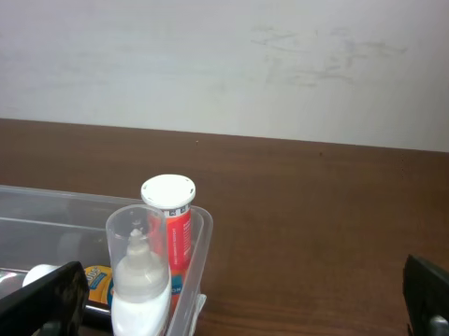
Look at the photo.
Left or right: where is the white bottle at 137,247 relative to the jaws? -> left
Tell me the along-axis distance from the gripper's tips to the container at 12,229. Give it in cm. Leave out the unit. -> 15.3
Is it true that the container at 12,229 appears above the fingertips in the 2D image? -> yes
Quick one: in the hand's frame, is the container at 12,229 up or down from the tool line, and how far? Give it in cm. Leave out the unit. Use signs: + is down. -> 9.5
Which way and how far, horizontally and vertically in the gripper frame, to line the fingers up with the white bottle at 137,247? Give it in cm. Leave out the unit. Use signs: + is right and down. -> -4.8, 2.9
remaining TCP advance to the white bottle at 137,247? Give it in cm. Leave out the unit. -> 4.9
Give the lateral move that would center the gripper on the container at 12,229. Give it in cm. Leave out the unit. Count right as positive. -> -20.2
